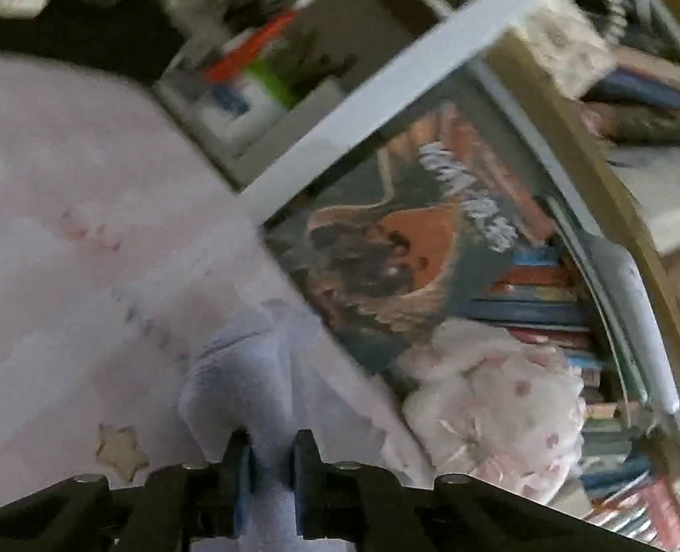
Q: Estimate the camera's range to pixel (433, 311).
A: About 45.2 cm.
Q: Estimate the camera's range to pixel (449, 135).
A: About 47.3 cm.
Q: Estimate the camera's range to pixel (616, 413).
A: About 60.9 cm.
